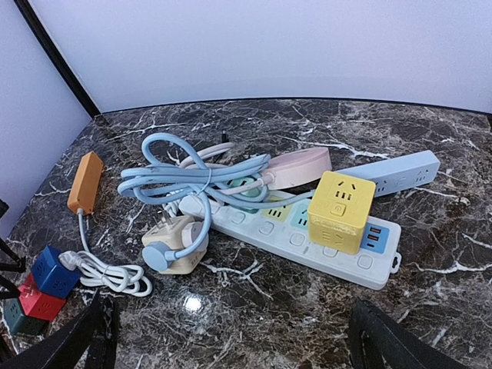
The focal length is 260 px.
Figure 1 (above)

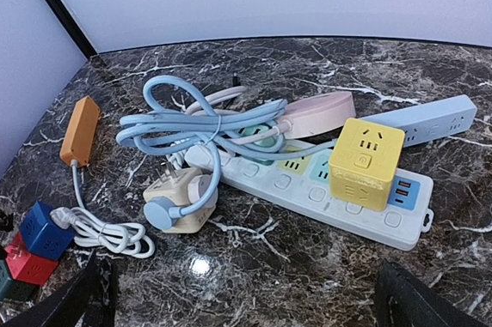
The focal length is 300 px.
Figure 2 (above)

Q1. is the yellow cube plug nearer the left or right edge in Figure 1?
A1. right

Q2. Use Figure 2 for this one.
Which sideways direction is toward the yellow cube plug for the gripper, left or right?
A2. right

